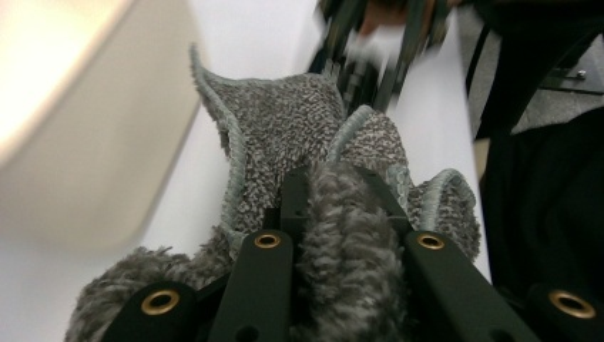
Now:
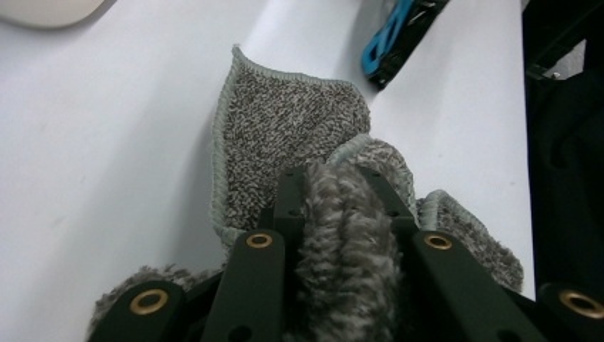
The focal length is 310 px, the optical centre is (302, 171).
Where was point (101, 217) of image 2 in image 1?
out of view
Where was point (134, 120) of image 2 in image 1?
hidden
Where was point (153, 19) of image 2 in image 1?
[180, 220]
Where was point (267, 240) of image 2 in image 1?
on the gripper
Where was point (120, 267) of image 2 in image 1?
out of view
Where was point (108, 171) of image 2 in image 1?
out of view
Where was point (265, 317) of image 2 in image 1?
on the gripper
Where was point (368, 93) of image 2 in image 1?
hidden
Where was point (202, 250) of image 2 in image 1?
out of view
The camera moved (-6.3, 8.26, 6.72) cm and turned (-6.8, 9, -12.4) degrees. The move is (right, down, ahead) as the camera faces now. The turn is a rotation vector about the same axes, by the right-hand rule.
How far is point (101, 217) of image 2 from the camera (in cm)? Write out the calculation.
Match in image 1: out of view, so can't triangulate
Depth ~ 15.2 cm
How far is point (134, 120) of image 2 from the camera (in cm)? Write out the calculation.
Match in image 1: hidden, so can't triangulate
Depth ~ 17.4 cm
